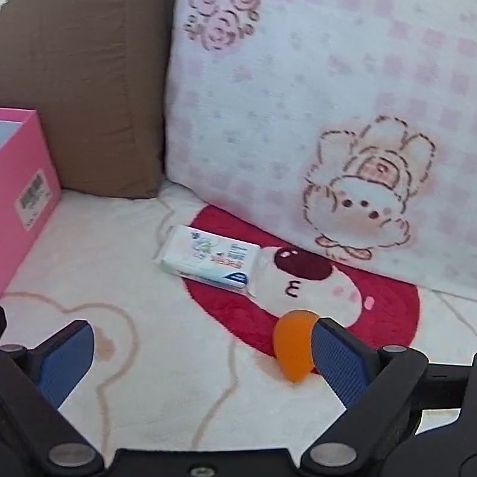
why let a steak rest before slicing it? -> Resting helps the meat hold on to its juices when you cut it.
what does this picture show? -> A gripper's view of a small pack and an orange object lying on a cartoon-patterned blanket in front of two pillows.
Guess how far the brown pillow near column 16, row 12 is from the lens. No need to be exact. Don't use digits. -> Thirty-five centimetres.
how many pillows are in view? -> Two pillows.
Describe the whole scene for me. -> A white and green pack and a rounded orange object sit on a pale blanket with a red and white cartoon design. Behind them are a brown pillow and a pink checked one with a cartoon animal on it, and part of a pink box shows on the left. The black gripper with blue pads is along the bottom.
